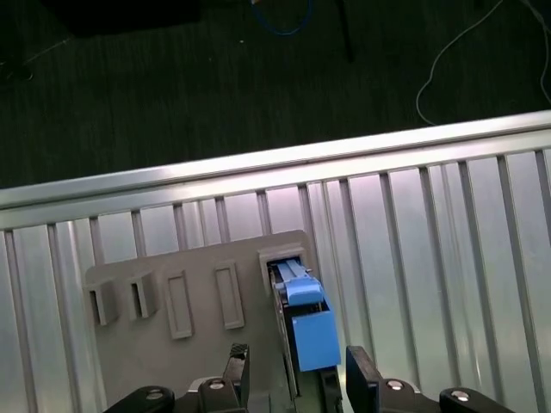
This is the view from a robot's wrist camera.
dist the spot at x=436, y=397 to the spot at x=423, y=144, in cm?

24.4

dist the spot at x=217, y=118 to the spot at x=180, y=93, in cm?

14.8

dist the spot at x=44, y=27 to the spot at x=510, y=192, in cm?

139.8

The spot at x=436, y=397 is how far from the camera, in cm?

32.4

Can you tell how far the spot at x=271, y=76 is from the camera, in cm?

114.3

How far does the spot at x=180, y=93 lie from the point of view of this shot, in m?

1.126

